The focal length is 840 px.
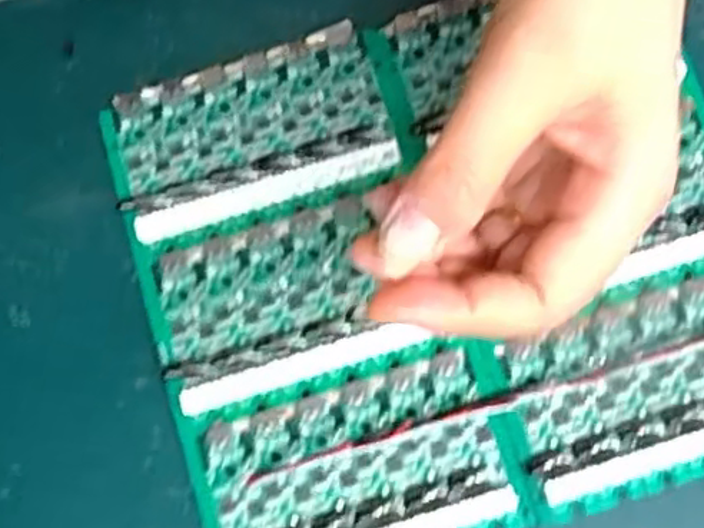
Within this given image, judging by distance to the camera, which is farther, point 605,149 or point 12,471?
point 12,471

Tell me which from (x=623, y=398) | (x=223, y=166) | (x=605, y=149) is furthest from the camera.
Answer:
(x=223, y=166)

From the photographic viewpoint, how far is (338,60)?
314mm

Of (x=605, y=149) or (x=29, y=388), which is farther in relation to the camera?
(x=29, y=388)

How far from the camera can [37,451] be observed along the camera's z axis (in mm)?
301

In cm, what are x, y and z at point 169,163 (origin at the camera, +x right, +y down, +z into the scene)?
(-6.6, -3.6, 31.3)

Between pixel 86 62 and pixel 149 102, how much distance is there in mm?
31

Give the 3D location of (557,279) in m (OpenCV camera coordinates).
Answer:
(0.054, 0.004, 0.215)

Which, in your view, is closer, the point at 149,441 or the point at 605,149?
the point at 605,149

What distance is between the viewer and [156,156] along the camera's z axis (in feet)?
1.030

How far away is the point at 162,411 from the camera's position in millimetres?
299

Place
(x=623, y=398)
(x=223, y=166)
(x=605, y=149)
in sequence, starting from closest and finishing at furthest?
1. (x=605, y=149)
2. (x=623, y=398)
3. (x=223, y=166)

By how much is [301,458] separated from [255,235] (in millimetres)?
80

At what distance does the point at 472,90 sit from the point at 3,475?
21.0cm

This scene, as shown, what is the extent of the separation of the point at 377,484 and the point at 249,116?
0.140m

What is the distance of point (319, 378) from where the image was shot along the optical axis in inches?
11.46

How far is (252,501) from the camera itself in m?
0.285

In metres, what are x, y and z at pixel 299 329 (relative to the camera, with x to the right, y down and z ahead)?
(-0.018, 0.023, 0.294)

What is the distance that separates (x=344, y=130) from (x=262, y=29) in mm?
52

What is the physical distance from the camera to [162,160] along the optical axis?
31.4 cm

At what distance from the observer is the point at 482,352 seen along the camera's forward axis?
0.947 ft

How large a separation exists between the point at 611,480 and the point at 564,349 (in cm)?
4.6

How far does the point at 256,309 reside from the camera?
29.8cm
